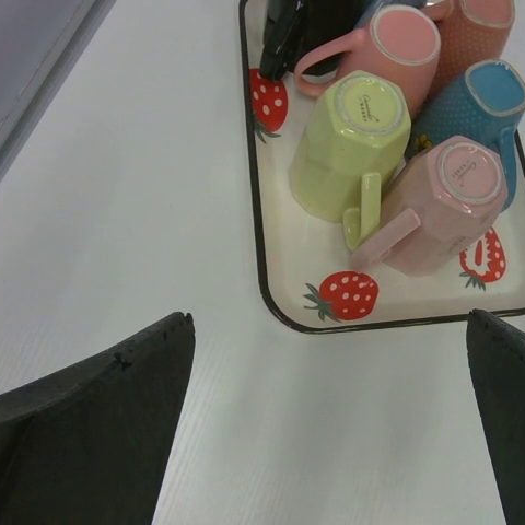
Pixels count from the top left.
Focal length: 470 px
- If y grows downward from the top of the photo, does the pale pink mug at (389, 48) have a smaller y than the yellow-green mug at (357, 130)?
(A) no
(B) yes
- (B)
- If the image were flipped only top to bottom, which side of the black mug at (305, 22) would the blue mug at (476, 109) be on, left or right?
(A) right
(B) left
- (A)
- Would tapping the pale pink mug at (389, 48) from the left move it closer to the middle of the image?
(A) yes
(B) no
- (B)
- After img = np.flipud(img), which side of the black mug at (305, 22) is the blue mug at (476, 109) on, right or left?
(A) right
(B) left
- (A)
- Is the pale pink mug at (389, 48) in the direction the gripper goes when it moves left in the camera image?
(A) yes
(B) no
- (B)
